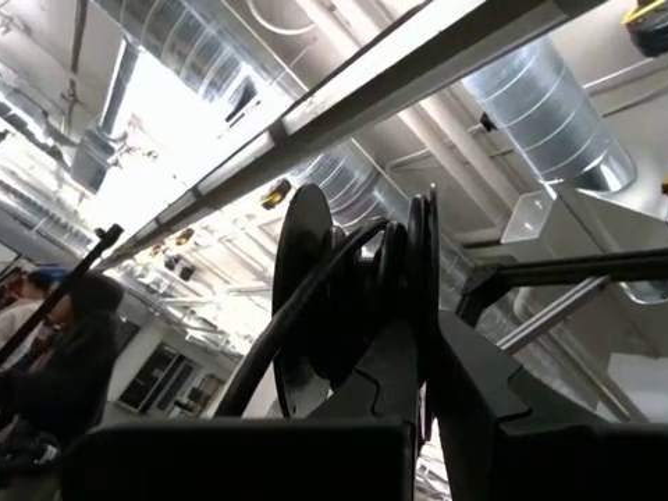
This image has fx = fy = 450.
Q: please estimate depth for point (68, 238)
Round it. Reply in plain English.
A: From the viewpoint of this photo, point (68, 238) is 207 in away.
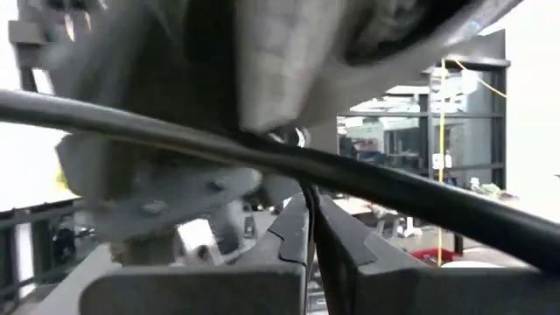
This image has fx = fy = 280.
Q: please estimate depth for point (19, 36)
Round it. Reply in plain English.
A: From the viewpoint of this photo, point (19, 36) is 97 in away.
